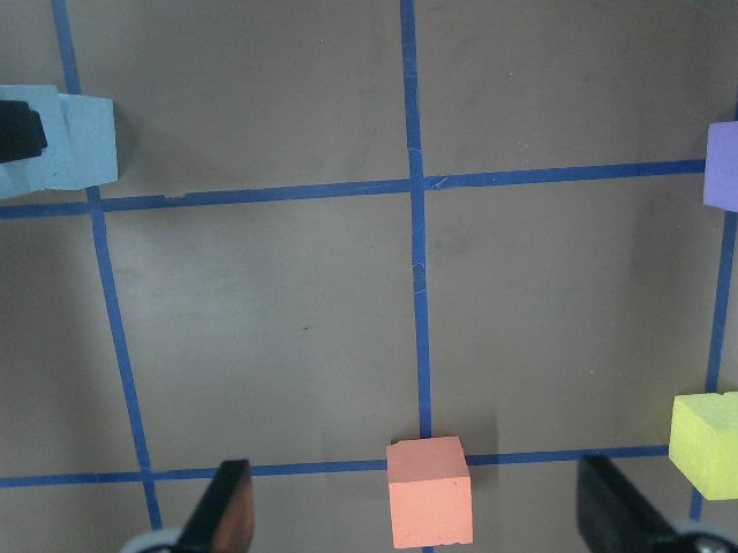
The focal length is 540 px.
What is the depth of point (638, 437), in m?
0.457
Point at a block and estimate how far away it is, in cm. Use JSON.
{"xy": [427, 469], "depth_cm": 41.4}
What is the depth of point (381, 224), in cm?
41.2
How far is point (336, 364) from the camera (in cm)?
44.3
